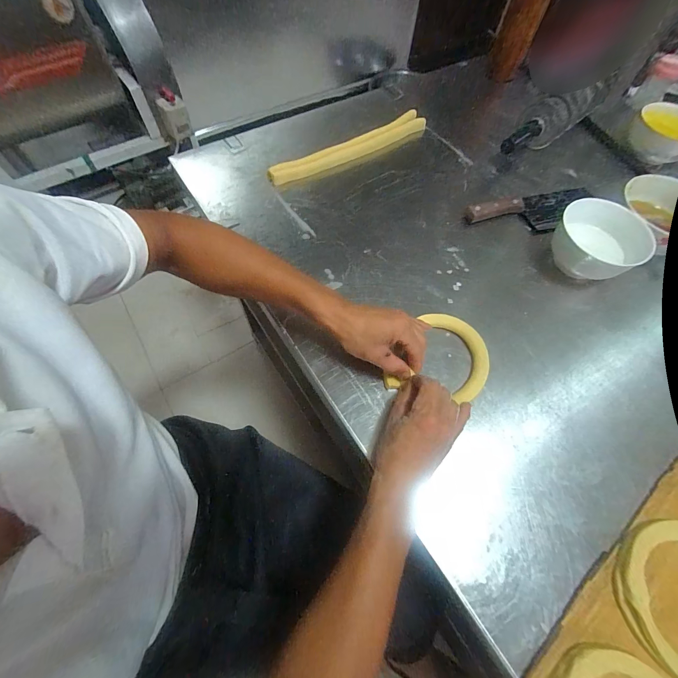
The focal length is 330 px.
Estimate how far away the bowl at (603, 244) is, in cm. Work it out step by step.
Edges: (550, 243), (656, 243)
True size ≈ 17.8 cm
Size in the image = 656 − 550 = 106 px
Depth = focal length × true size ÷ size in the image = 330 × 17.8 ÷ 106 = 55.4 cm
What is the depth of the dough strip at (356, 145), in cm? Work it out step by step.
Edges: (270, 181), (425, 118)
True size ≈ 33.9 cm
Size in the image = √((425 − 270)² + (181 − 118)²) = 167 px
Depth = focal length × true size ÷ size in the image = 330 × 33.9 ÷ 167 = 67.0 cm
